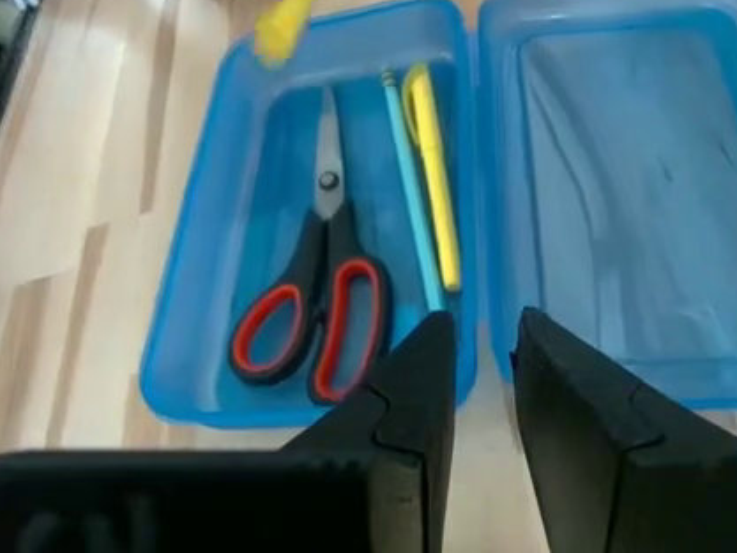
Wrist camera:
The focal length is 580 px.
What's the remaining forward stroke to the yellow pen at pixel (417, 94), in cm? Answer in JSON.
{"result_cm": 21.6}
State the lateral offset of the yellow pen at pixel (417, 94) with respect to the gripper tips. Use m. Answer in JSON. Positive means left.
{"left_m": 0.017}
